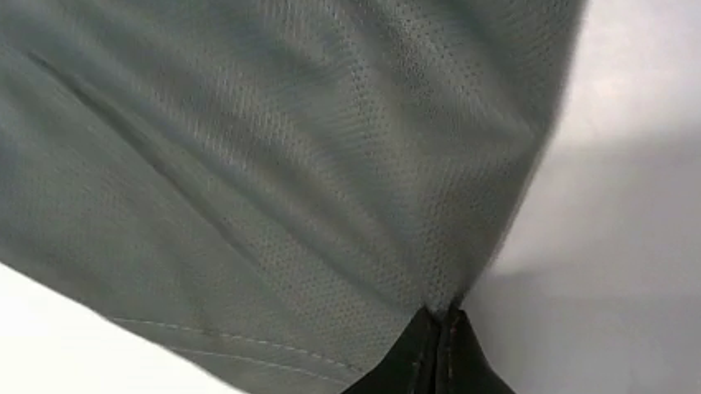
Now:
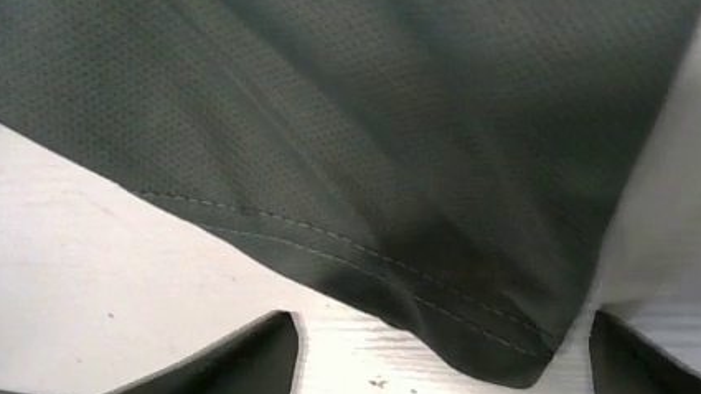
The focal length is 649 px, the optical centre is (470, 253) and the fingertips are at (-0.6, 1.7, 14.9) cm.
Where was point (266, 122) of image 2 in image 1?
[229, 254]
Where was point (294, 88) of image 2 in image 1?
[255, 222]
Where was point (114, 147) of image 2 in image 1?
[92, 277]
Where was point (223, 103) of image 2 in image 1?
[190, 239]
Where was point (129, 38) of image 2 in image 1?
[112, 186]
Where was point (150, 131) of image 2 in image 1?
[125, 264]
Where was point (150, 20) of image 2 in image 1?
[131, 172]
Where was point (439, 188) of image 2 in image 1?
[388, 302]
